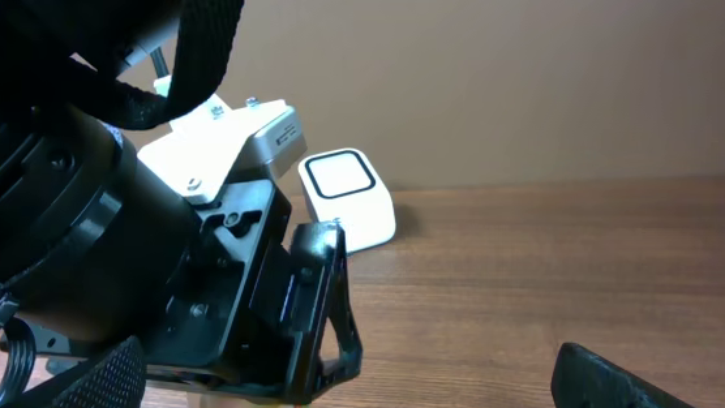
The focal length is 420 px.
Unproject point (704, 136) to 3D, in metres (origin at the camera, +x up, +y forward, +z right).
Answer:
(0.085, 0.542, 0.431)

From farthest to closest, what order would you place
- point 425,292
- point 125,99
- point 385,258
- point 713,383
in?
point 385,258 → point 425,292 → point 713,383 → point 125,99

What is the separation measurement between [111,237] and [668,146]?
0.646m

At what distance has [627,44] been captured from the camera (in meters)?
0.507

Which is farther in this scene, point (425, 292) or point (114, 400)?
point (425, 292)

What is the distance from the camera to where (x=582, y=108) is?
548 mm

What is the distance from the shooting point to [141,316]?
119 mm

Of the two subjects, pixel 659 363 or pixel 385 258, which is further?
pixel 385 258

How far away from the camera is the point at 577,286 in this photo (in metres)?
0.398

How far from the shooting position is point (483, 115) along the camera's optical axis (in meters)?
0.570

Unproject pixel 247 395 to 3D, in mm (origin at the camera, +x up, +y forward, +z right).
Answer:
(-56, 121, -34)

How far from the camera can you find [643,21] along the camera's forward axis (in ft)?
1.619

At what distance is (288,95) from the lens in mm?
598

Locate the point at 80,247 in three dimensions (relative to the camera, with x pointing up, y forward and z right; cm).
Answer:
(-1.1, 10.2, -7.0)

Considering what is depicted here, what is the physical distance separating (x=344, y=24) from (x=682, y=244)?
45.5 cm

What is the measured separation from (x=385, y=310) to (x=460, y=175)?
0.286 meters

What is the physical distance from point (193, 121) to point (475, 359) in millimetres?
272

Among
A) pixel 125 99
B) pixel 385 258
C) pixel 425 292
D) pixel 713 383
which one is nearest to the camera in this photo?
pixel 125 99

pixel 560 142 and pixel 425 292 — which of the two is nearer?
pixel 425 292

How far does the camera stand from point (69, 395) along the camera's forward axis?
68 millimetres

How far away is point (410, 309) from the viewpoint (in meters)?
0.395

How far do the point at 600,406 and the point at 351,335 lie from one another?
118 millimetres

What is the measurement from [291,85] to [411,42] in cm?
17.4
